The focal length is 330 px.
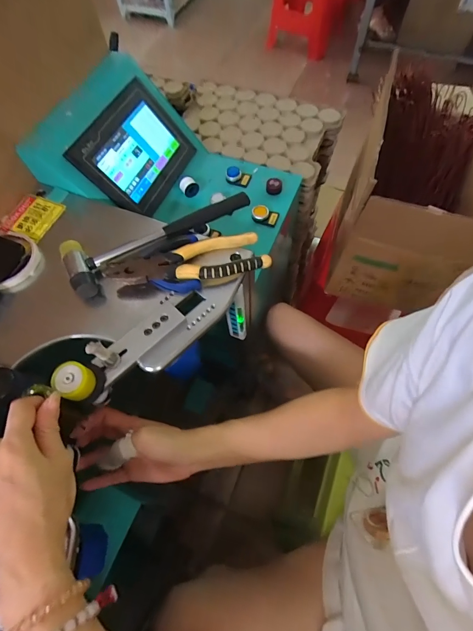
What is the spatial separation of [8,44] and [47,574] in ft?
2.118

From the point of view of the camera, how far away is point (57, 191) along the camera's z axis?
1.631 ft

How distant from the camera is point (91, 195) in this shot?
495mm

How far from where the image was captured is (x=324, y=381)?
64.4cm

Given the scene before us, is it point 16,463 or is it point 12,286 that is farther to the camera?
point 12,286

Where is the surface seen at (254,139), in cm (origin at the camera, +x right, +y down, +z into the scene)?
(3.9, -36.9, 68.7)

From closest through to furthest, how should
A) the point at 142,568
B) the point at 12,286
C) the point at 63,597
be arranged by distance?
the point at 63,597 < the point at 12,286 < the point at 142,568

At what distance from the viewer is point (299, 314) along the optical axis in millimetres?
672

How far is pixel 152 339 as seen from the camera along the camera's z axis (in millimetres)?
378

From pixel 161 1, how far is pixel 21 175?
2.297 m

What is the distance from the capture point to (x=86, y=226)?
1.614ft

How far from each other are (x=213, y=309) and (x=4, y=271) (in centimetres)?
27.7

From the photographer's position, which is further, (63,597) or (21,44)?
(21,44)

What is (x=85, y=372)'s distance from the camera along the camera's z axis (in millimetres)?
336

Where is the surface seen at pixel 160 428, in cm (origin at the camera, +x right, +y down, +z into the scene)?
(-8.9, 13.2, 38.1)

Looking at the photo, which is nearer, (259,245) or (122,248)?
(122,248)

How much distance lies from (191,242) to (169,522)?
854mm

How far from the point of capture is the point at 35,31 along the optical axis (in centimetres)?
46.4

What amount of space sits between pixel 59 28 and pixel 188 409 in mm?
908

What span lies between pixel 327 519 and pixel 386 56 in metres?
2.348

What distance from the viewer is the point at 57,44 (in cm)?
48.4

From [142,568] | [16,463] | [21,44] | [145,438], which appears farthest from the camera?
[142,568]

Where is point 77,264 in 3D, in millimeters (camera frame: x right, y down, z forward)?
(-195, -62, 400)
